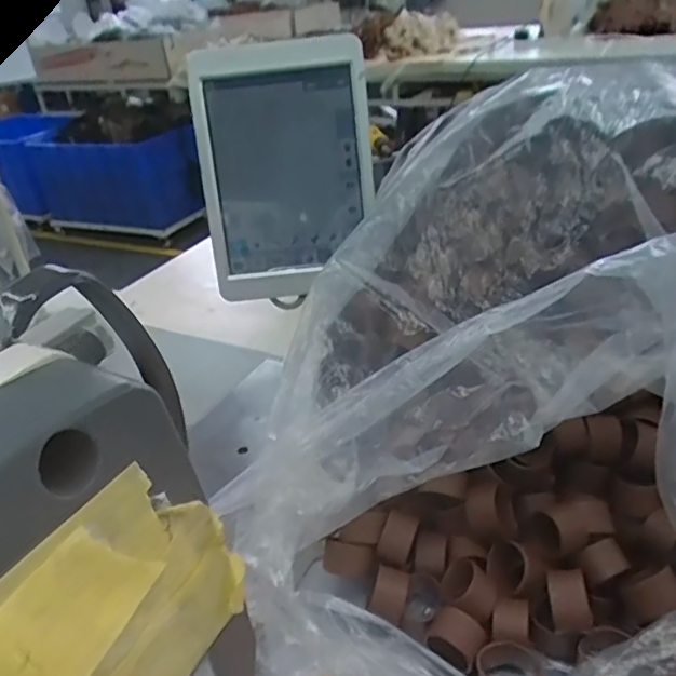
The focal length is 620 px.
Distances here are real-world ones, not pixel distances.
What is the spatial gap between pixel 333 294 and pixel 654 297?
0.16 metres

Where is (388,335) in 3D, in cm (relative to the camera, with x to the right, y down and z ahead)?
(2.8, -0.1, 34.1)

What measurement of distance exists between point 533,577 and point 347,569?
0.336 ft

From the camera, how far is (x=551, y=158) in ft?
1.17

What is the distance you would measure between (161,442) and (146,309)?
26.29 inches

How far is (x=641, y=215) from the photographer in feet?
1.16

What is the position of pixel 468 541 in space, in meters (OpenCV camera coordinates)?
(0.076, 0.118, 0.357)

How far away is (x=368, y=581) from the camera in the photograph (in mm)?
351

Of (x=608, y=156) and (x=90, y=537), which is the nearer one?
(x=90, y=537)

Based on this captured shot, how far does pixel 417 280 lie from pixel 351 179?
0.665 feet

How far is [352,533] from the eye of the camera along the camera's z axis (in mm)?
357

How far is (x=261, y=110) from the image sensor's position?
0.52 m

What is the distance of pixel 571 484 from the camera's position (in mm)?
371

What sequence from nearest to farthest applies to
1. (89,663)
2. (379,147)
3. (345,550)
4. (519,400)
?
1. (89,663)
2. (519,400)
3. (345,550)
4. (379,147)

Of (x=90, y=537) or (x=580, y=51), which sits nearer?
(x=90, y=537)

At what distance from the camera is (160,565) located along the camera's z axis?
135 millimetres

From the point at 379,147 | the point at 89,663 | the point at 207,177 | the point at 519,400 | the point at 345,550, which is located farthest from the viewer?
the point at 379,147

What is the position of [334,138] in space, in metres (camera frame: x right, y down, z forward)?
(-0.003, -0.170, 0.526)

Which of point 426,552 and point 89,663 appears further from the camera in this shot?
point 426,552

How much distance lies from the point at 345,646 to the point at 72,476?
222 mm

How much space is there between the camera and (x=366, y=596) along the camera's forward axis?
347 mm

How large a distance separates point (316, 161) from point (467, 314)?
238mm

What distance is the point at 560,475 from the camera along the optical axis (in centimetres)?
37.1
